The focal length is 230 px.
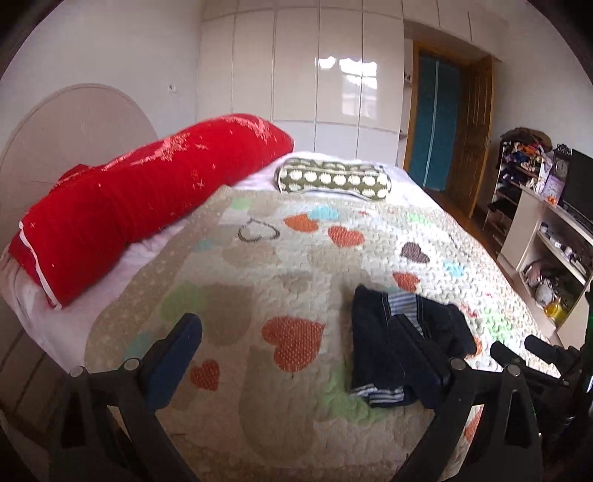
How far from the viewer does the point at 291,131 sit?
79.85 inches

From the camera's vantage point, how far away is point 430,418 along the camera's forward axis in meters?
0.181

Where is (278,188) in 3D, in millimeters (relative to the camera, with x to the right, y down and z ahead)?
(-62, -234, 855)

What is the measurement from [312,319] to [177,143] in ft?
2.141

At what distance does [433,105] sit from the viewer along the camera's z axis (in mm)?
2238

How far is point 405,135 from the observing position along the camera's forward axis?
231.6 cm

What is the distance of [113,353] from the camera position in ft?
0.731

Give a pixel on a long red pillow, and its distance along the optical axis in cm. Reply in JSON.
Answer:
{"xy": [148, 200], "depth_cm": 45.2}

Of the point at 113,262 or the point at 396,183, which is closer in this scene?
the point at 113,262

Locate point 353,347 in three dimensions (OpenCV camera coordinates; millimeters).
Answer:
(80, 134, 284)

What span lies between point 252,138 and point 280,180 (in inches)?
10.52

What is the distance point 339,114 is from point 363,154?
0.471 m

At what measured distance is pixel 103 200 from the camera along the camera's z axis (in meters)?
0.341

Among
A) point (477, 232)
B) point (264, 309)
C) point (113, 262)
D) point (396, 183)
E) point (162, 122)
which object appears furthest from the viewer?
point (477, 232)

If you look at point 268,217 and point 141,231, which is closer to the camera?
point 141,231

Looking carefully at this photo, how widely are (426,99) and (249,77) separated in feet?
7.586

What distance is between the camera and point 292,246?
1.624ft

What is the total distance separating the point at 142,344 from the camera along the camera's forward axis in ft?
0.823
